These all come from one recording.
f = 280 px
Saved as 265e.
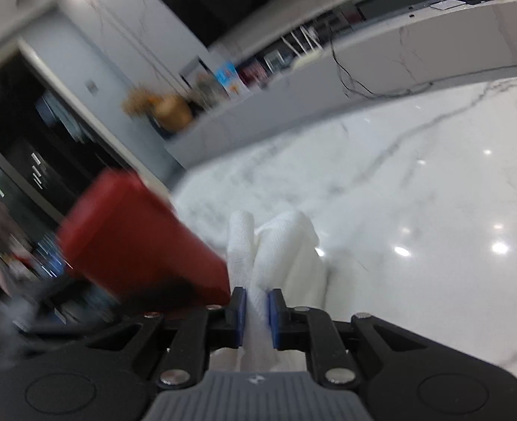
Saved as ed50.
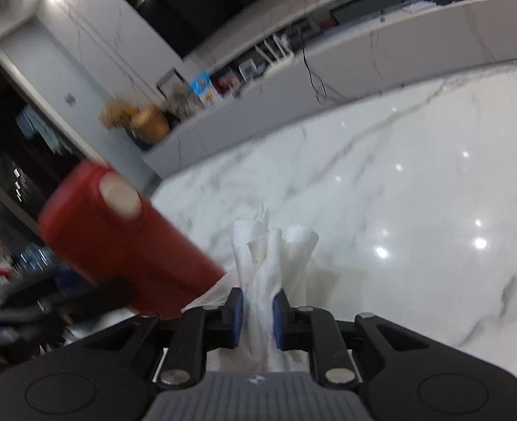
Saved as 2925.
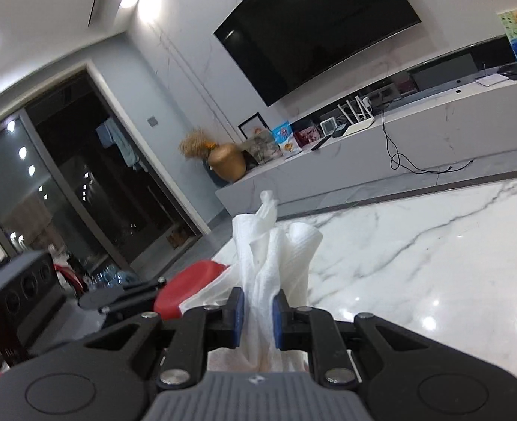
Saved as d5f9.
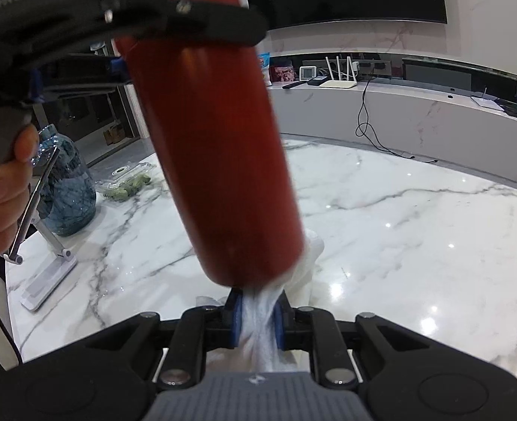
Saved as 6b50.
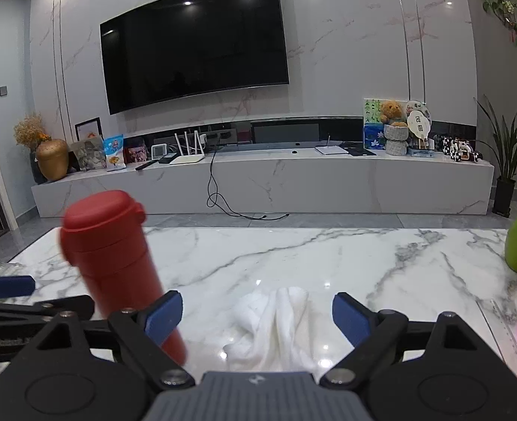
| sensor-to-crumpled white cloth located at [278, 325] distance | 0.27 m |
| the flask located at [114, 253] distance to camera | 0.18 m |
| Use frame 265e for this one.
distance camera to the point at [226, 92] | 1.98 m |
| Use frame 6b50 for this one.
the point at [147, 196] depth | 1.70 m |
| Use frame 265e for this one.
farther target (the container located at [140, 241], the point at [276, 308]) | the container located at [140, 241] |
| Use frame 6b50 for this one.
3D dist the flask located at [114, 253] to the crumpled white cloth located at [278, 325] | 0.18 m |
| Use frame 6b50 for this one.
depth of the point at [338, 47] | 1.38 m |
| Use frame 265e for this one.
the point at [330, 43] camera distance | 1.31 m |
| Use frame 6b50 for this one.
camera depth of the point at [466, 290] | 0.29 m |
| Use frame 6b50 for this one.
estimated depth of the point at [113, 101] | 1.68 m |
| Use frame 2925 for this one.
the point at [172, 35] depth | 2.13 m |
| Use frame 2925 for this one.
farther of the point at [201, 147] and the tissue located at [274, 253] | the point at [201, 147] |
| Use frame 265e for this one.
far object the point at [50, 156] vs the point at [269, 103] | the point at [50, 156] |
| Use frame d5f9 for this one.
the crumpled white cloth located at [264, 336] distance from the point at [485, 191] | 0.38 m |
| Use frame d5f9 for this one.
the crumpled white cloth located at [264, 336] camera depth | 0.11 m |
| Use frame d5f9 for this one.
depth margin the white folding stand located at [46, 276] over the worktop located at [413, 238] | 0.05 m |
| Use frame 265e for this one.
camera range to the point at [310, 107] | 1.55 m |
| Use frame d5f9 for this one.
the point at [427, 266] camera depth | 0.23 m |
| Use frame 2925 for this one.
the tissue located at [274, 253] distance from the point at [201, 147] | 2.66 m |
